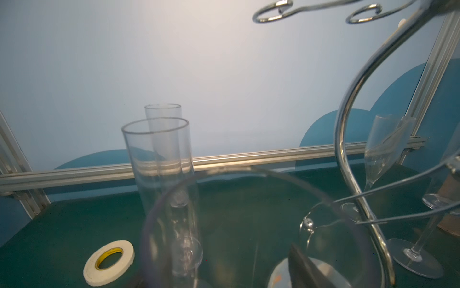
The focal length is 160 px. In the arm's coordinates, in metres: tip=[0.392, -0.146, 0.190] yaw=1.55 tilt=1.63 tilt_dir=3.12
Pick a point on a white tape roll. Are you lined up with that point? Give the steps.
White tape roll: at (98, 277)
Where the gripper would land if lowered vertically: below the image
Error right in the image ≈ -0.198 m
Error up in the image ≈ 0.099 m
Image right, in the arm's axes = (cos(yaw), sin(yaw)) = (cos(1.55), sin(1.55)) = (0.021, 1.000)
Image up, in the arm's axes = (-sin(yaw), cos(yaw)) = (-1.000, 0.021)
Move = error right × image right + error up × image up = -0.198 × (0.021, 1.000) + 0.099 × (-1.000, 0.021) = (-0.103, -0.196) m
Target = tip + move = (0.392, -0.146) + (-0.103, -0.196) = (0.289, -0.342) m
Length of the move = √((-0.103)² + (-0.196)²) = 0.221 m
Lined up (within 0.02 m)? 0.221 ≥ 0.02, so no
